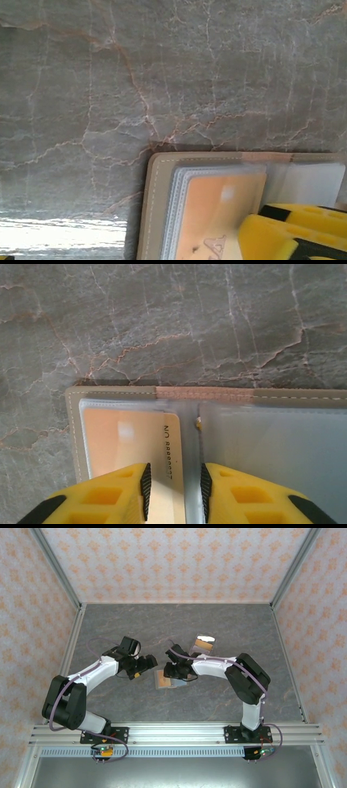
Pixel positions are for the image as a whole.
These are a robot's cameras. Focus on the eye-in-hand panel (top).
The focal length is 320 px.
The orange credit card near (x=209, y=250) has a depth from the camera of 170 millimetres.
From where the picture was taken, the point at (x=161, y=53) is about 141 millimetres away.
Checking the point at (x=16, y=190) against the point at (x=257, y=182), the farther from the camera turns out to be the point at (x=257, y=182).
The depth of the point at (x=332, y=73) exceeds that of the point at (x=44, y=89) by 92 millimetres.
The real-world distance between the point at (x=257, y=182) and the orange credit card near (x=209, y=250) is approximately 46 millimetres.
